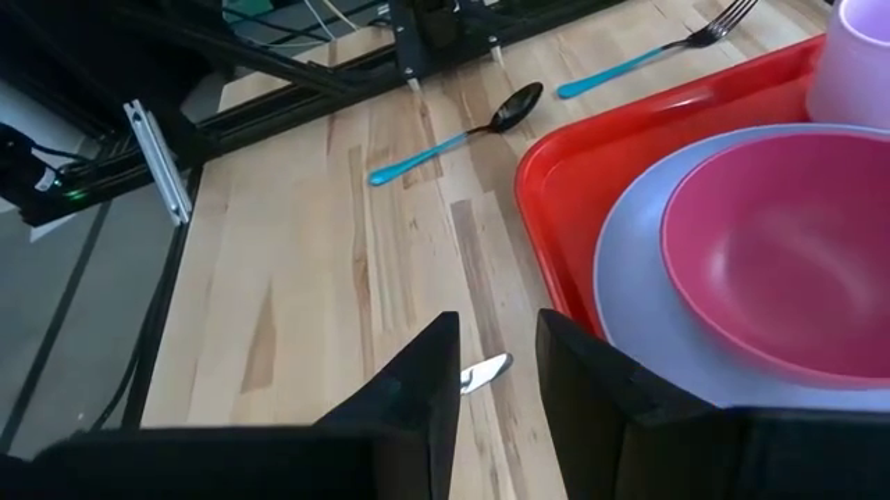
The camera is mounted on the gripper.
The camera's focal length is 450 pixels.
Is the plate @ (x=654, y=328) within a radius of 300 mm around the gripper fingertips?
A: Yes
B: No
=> A
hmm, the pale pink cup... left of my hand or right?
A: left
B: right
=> B
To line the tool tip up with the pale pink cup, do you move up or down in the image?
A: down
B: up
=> B
